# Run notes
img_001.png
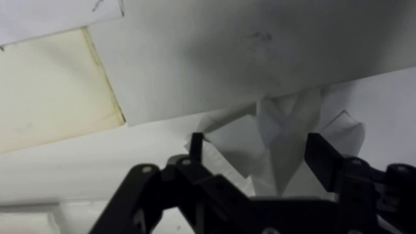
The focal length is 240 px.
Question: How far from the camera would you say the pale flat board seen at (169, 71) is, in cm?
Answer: 13.5

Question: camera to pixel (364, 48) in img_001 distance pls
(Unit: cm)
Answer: 12.9

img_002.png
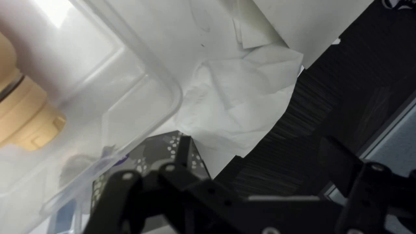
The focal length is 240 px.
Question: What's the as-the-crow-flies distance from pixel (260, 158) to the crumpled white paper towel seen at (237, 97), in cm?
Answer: 139.9

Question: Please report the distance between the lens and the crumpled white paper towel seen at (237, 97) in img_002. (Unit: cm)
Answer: 29.5

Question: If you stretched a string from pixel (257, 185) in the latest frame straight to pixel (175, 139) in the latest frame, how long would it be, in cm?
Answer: 159.1

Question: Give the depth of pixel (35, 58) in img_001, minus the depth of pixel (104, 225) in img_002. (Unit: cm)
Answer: 5.2

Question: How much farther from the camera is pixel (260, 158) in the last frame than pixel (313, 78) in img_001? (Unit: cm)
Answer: 149.2

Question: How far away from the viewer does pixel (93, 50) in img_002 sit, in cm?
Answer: 22.4

